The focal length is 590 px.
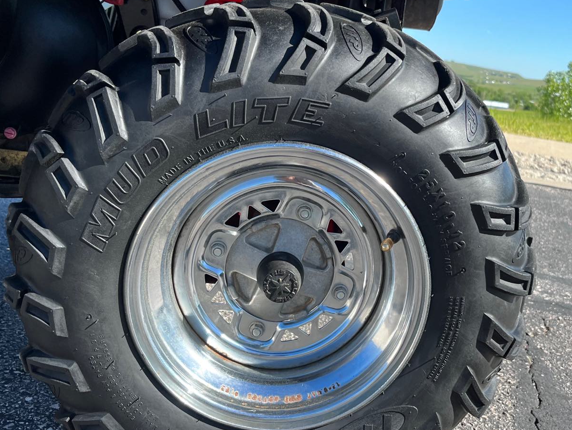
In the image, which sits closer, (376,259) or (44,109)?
(376,259)

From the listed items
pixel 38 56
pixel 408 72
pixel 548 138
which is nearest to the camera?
pixel 408 72

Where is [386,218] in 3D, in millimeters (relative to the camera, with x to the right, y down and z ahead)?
(284, 9, 1640)

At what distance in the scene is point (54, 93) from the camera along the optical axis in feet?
7.17

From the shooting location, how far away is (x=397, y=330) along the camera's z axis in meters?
1.66

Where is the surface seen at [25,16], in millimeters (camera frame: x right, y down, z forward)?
(-904, -694, 2123)

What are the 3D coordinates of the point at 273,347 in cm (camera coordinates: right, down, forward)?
(-3, 39, 177)

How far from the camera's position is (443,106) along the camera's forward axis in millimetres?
1494

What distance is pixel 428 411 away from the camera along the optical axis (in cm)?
160

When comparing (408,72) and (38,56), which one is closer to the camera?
(408,72)

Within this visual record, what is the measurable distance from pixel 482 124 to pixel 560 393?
4.64ft

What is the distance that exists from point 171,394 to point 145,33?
3.06ft

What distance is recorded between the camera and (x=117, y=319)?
5.12 ft

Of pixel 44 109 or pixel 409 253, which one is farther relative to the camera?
pixel 44 109

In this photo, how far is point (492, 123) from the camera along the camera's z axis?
1.61 metres

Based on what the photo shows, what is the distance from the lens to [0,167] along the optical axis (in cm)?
233

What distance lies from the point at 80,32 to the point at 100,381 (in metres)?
1.28

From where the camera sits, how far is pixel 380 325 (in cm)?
171

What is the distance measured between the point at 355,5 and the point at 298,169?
907mm

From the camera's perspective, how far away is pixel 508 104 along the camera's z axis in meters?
51.3

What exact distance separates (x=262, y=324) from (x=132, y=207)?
53 centimetres

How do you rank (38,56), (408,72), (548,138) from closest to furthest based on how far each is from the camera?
(408,72), (38,56), (548,138)

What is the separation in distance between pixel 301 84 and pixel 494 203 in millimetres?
592
